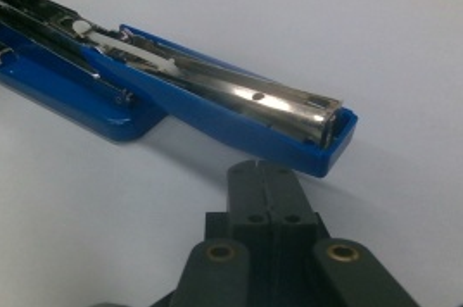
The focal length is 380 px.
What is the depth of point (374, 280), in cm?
6.2
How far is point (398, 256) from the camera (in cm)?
12.9
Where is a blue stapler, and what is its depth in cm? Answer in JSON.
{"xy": [113, 78], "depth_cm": 16.0}
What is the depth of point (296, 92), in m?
0.12
